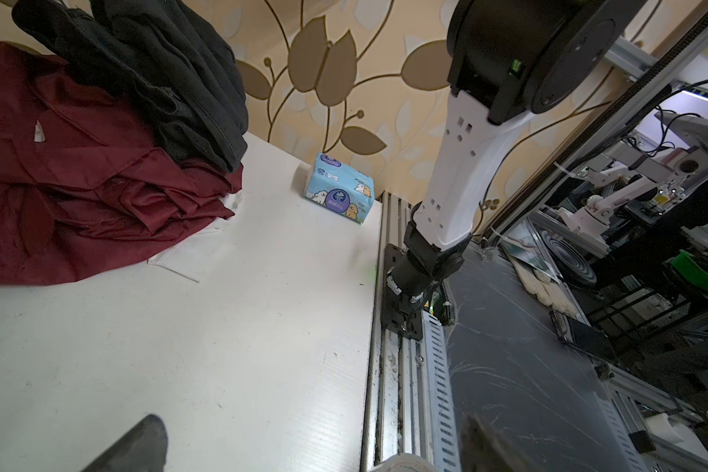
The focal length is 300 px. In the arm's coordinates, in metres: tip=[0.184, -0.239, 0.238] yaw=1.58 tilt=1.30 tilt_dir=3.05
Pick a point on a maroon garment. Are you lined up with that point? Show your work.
Maroon garment: pixel (8, 192)
Going straight down, the gripper lands: below the image
Gap right in the image ~ -0.301 m
Gap up in the image ~ 0.270 m
Image right, in the arm's axes = (cos(yaw), sin(yaw)) = (cos(1.58), sin(1.58)) = (-0.009, 1.000)
Image up, in the arm's axes = (-sin(yaw), cos(yaw)) = (-1.000, -0.009)
Move = gap right * image right + gap up * image up = -0.301 * (-0.009, 1.000) + 0.270 * (-1.000, -0.009) = (-0.267, -0.303) m
Goal = tip + move = (0.184, -0.239) + (-0.267, -0.303) = (-0.083, -0.542) m
Distance to move = sqrt((-0.267)**2 + (-0.303)**2) = 0.404 m
Lined up (within 0.02 m)? 0.404 >= 0.02, so no
